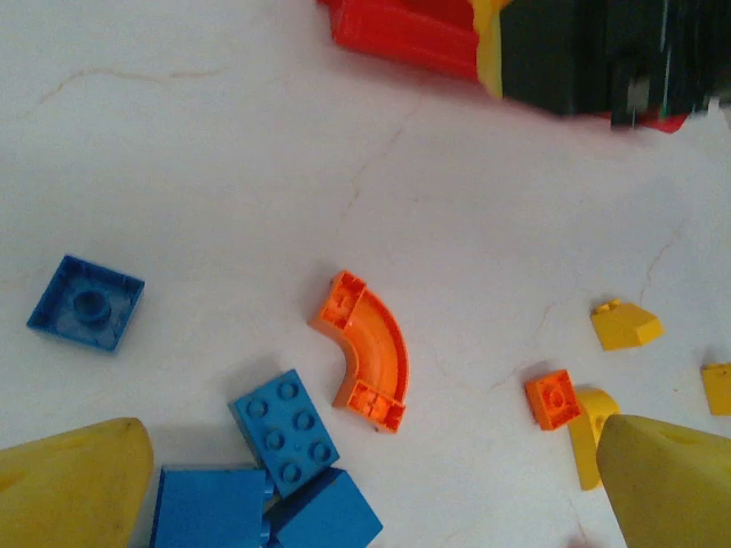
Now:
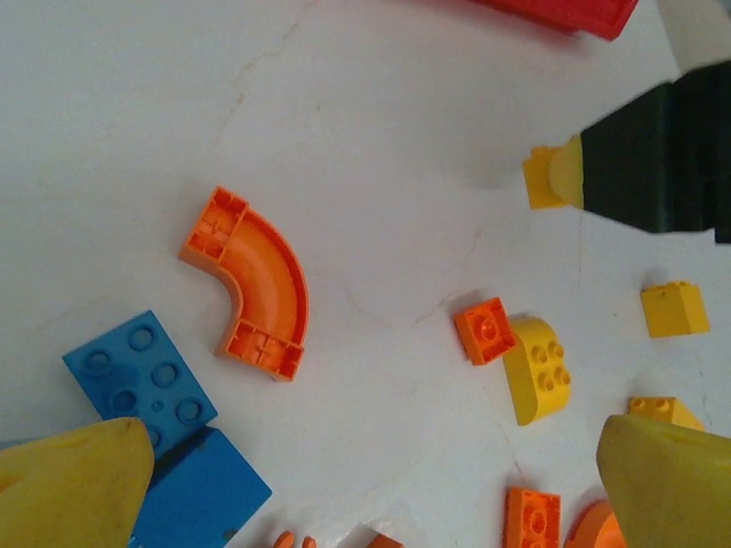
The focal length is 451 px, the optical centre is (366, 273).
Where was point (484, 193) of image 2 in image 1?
[553, 273]
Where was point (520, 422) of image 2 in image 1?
[583, 487]
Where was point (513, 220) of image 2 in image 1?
[578, 298]
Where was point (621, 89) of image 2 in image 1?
[682, 174]
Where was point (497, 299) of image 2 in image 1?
[564, 371]
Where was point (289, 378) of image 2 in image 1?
[393, 431]
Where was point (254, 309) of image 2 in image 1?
[367, 372]
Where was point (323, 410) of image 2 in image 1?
[415, 460]
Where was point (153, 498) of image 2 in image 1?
[299, 521]
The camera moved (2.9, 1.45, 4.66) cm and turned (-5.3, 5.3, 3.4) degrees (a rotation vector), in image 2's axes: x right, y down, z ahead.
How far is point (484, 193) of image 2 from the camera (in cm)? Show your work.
In image 1: (553, 273)
Lens distortion: small
With the camera's turn undone = (553, 273) rotated by (5.3, -5.3, -3.4) degrees = (505, 222)
Shift in y = 222 - 193 = 29 px
Pixels from centre = 222 - 273 = -51 px
Depth = (focal length * move down - pixels from centre * move ahead) / shift = (451 * 1.45 - (-51) * 4.66) / 29 = (653.95 - (-237.66)) / 29 = 891.61 / 29 = 30.7 cm
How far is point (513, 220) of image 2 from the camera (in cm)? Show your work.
In image 1: (578, 298)
Lens distortion: small
With the camera's turn undone = (578, 298) rotated by (5.3, -5.3, -3.4) degrees = (529, 245)
Shift in y = 245 - 220 = 25 px
Pixels from centre = 245 - 273 = -28 px
Depth = (focal length * move down - pixels from centre * move ahead) / shift = (451 * 1.45 - (-28) * 4.66) / 25 = (653.95 - (-130.48)) / 25 = 784.43 / 25 = 31.4 cm
